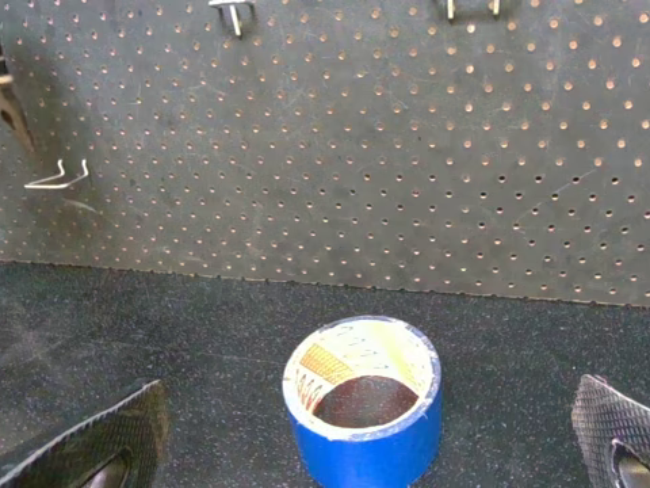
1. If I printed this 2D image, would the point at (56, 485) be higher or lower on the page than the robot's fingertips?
Lower.
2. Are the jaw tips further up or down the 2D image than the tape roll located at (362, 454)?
Up.
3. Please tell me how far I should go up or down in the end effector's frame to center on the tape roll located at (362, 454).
Down by 11.2 centimeters.
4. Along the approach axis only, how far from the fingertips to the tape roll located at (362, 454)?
6.5 centimeters.
